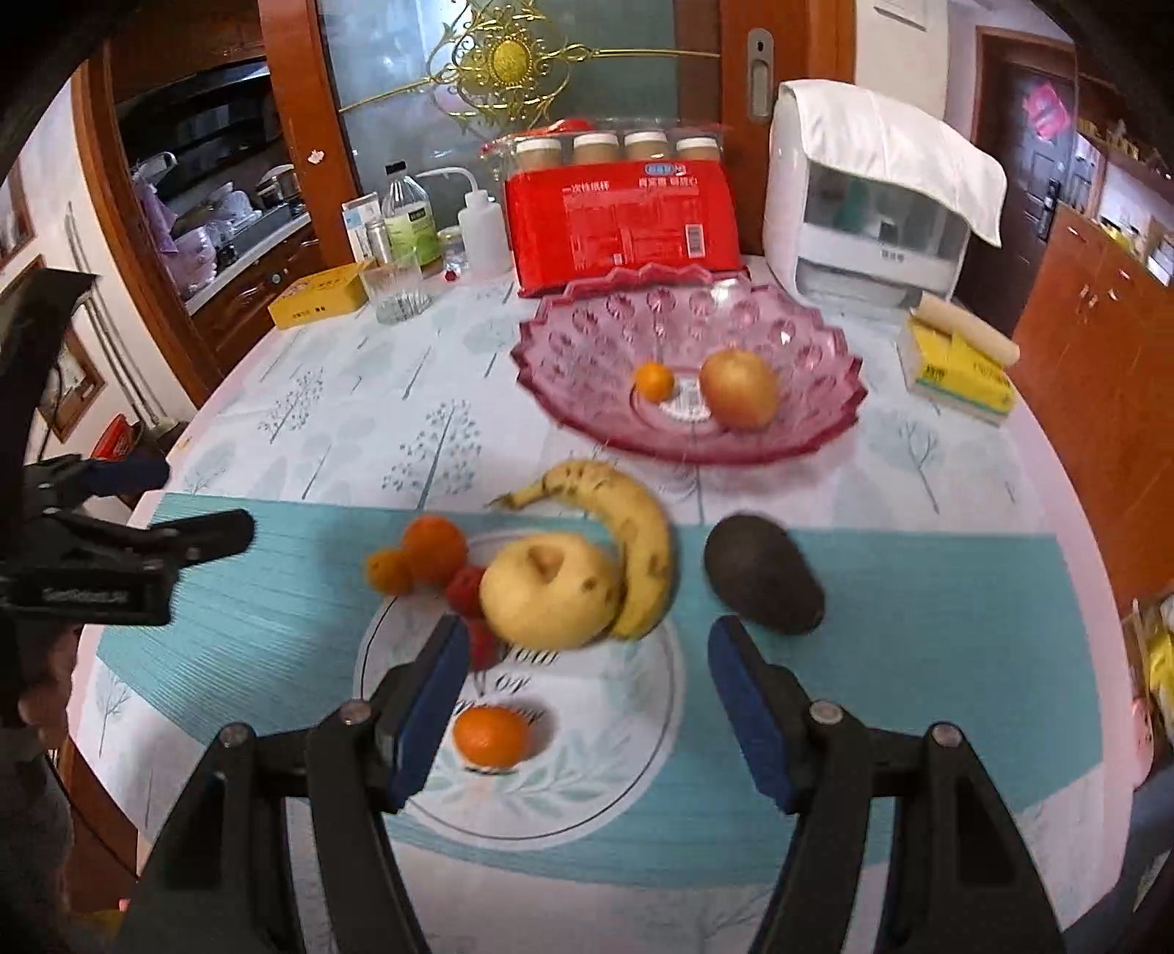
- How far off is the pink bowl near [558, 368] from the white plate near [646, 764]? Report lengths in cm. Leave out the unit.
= 29.3
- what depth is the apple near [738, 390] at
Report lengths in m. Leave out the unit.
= 0.304
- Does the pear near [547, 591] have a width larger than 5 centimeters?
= yep
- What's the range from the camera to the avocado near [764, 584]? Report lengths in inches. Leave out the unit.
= 8.8
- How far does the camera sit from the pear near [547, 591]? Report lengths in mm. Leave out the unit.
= 218
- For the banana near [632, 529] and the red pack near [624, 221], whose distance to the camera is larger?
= red pack
